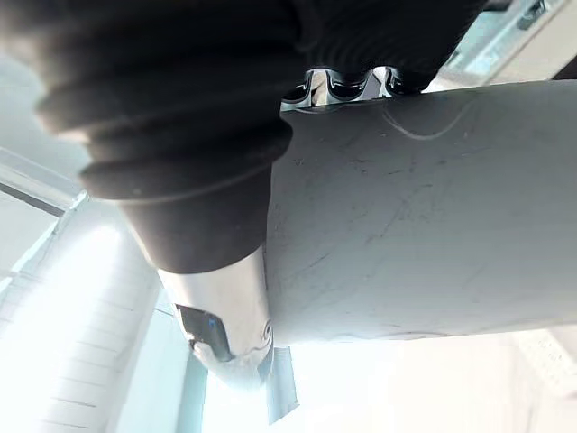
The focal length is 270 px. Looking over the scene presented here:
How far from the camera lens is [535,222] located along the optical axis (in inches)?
3.15

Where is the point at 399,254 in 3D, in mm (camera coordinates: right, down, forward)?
(37, 9, 86)

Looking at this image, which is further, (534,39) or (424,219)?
(534,39)

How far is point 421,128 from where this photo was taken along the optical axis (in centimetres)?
8.6

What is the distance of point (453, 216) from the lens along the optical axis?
3.25 inches

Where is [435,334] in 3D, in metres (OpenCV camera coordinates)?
(0.055, 0.038, 0.098)

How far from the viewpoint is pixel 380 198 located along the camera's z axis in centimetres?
8.5

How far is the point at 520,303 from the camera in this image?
0.089 meters

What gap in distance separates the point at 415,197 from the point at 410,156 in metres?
0.013

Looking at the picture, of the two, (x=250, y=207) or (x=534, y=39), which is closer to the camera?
(x=250, y=207)

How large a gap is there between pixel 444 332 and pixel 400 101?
0.082m

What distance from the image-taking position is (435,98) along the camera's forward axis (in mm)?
79

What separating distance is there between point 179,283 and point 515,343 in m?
0.882

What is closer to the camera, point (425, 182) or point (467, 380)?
point (425, 182)

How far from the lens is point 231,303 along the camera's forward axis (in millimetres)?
77

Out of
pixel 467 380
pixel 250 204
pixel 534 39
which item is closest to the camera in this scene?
pixel 250 204

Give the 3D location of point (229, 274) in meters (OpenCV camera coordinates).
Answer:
(-0.014, 0.013, 0.073)

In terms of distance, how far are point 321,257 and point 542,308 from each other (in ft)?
0.250

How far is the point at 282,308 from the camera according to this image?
0.092m

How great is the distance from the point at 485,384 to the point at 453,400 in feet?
0.290

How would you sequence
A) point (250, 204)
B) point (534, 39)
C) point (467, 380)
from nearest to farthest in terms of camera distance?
point (250, 204) < point (534, 39) < point (467, 380)

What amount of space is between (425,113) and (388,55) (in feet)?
0.098

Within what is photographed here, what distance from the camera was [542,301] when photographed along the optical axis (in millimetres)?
88
